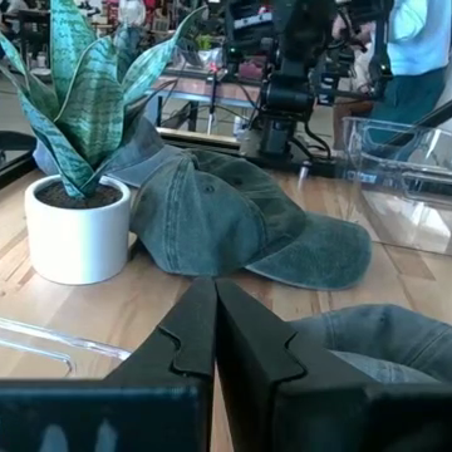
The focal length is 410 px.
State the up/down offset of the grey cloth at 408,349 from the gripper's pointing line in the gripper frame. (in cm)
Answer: Down 11.3 cm
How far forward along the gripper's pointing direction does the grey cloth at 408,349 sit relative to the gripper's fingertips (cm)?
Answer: 13.1 cm
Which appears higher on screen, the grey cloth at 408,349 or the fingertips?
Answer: The fingertips
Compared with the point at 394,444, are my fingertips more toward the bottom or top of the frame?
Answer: Top
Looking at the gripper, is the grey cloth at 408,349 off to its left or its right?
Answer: Right
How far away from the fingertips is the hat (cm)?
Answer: 27.0 cm
